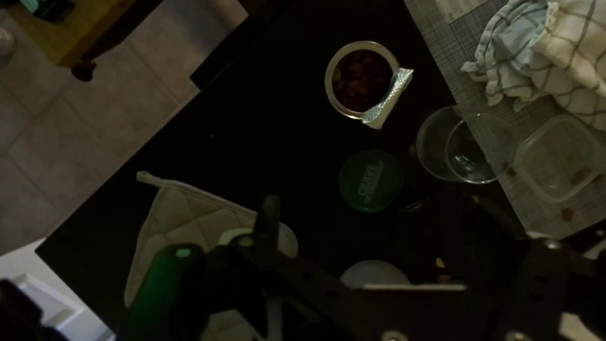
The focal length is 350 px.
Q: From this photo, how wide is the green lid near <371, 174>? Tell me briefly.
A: The green lid near <371, 174> is roughly 8.3 cm across.
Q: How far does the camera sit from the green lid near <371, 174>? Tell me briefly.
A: From the lens, the green lid near <371, 174> is about 46.4 cm away.
